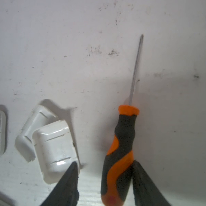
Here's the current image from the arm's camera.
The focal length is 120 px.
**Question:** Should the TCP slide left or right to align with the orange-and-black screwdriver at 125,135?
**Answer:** right

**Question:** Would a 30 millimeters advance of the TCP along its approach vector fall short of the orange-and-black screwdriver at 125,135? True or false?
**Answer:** False.

